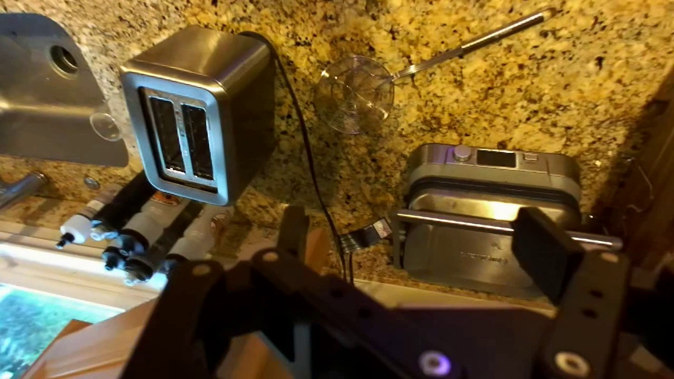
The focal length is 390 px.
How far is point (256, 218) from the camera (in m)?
1.04
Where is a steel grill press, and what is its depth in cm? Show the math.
Location: (474, 252)
Endpoints: (478, 290), (492, 149)
Size in pixels = √((492 - 478)² + (290 - 149)²) = 142 px
True size ≈ 27.5 cm
Distance = focal length × true size / size in pixels = 390 × 27.5 / 142 = 75.5 cm
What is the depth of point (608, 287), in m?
0.10
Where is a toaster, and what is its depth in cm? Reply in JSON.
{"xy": [179, 121], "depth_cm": 63.2}
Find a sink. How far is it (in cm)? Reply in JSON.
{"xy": [48, 121], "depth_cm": 115.3}
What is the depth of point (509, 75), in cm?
64.8
